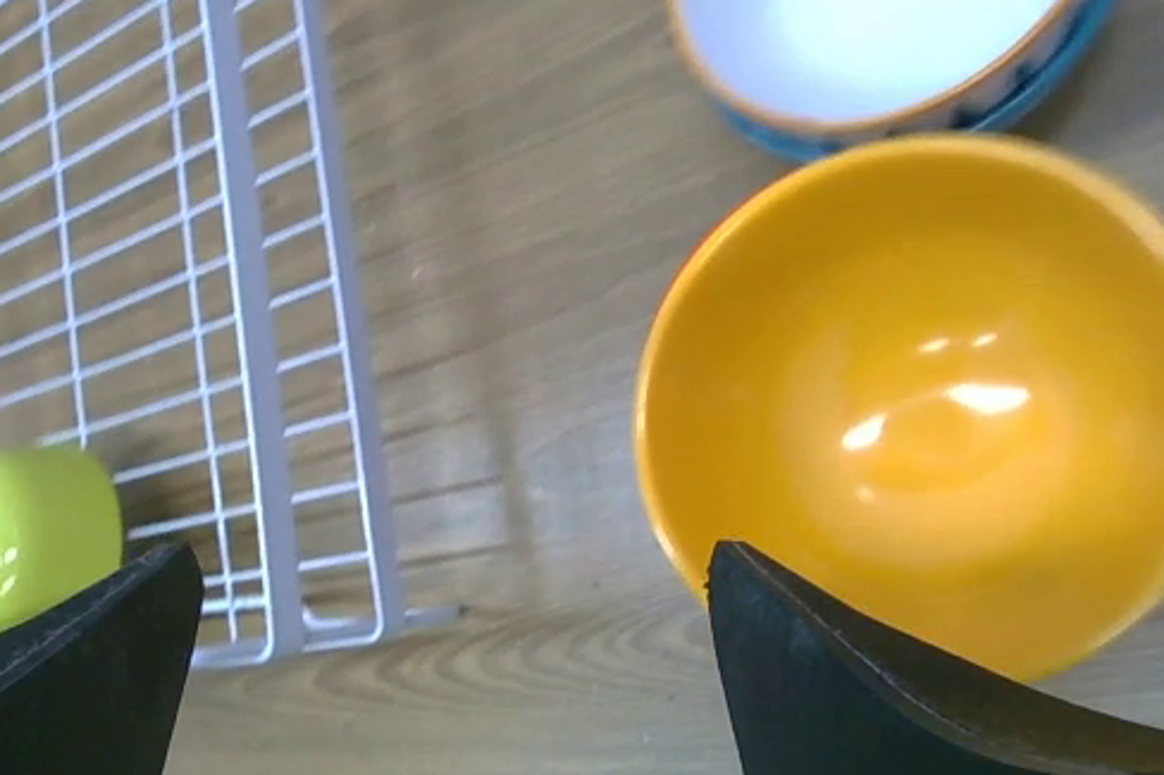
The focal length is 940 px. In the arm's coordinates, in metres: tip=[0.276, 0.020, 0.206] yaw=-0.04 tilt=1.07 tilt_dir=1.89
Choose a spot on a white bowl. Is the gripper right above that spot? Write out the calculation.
White bowl: pixel (855, 1)
Going straight down, the gripper lands at: (782, 545)
Error right in the picture ≈ 0.041 m
Error up in the picture ≈ 0.153 m
Picture right, in the arm's axes = (cos(yaw), sin(yaw)) = (cos(-0.04), sin(-0.04)) = (0.999, -0.040)
Picture up, in the arm's axes = (-sin(yaw), cos(yaw)) = (0.040, 0.999)
Move = error right · picture right + error up · picture up = 0.041 · (0.999, -0.040) + 0.153 · (0.040, 0.999) = (0.047, 0.151) m
Target = tip + move = (0.276, 0.020) + (0.047, 0.151) = (0.323, 0.171) m
Length of the move = √(0.047² + 0.151²) = 0.158 m
Lined up (within 0.02 m)? 0.158 ≥ 0.02, so no
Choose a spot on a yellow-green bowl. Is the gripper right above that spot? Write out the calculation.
Yellow-green bowl: pixel (13, 532)
Going straight down, the gripper lands at: (782, 545)
Error right in the picture ≈ -0.283 m
Error up in the picture ≈ 0.006 m
Picture right, in the arm's axes = (cos(yaw), sin(yaw)) = (cos(-0.04), sin(-0.04)) = (0.999, -0.040)
Picture up, in the arm's axes = (-sin(yaw), cos(yaw)) = (0.040, 0.999)
Move = error right · picture right + error up · picture up = -0.283 · (0.999, -0.040) + 0.006 · (0.040, 0.999) = (-0.282, 0.017) m
Target = tip + move = (0.276, 0.020) + (-0.282, 0.017) = (-0.006, 0.037) m
Length of the move = √((-0.282)² + 0.017²) = 0.283 m
Lined up (within 0.02 m)? 0.283 ≥ 0.02, so no
